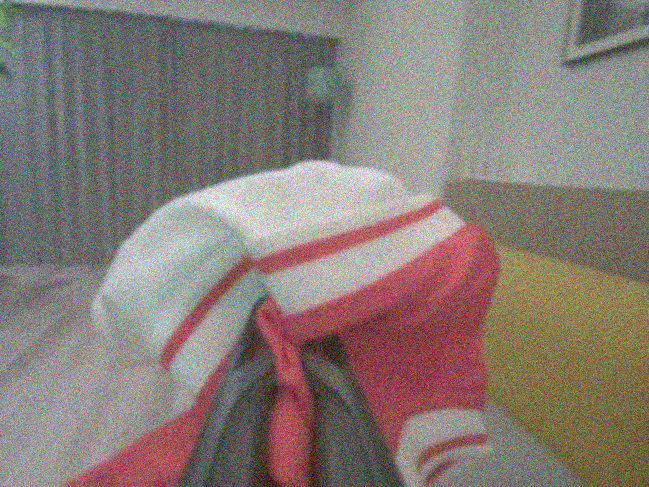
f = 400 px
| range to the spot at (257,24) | 3.32 m |
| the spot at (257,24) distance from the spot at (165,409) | 3.09 m |
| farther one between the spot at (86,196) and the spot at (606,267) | the spot at (86,196) |
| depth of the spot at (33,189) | 3.05 m |
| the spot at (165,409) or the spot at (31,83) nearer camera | the spot at (165,409) |
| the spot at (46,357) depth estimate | 1.61 m |
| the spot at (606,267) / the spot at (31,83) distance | 3.77 m |
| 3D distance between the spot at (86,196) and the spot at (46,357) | 1.97 m |
